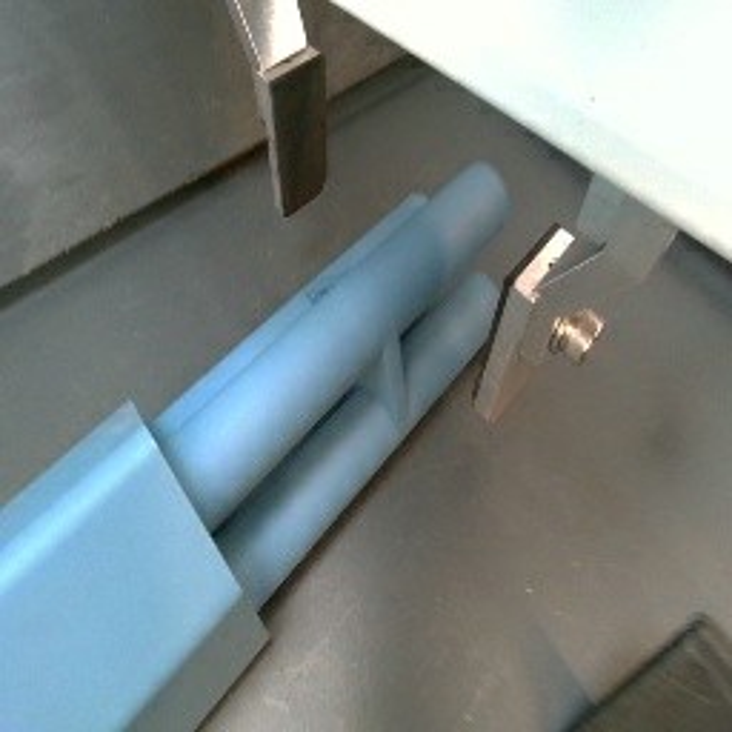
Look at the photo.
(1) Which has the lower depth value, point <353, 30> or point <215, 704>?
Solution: Point <215, 704>
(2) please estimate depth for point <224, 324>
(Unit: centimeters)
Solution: About 17.6 centimeters
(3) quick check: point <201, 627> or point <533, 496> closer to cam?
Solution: Point <201, 627>
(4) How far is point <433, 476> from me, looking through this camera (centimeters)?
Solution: About 14.8 centimeters
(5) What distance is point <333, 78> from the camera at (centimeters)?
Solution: About 22.0 centimeters
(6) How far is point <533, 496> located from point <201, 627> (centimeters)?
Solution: About 10.4 centimeters
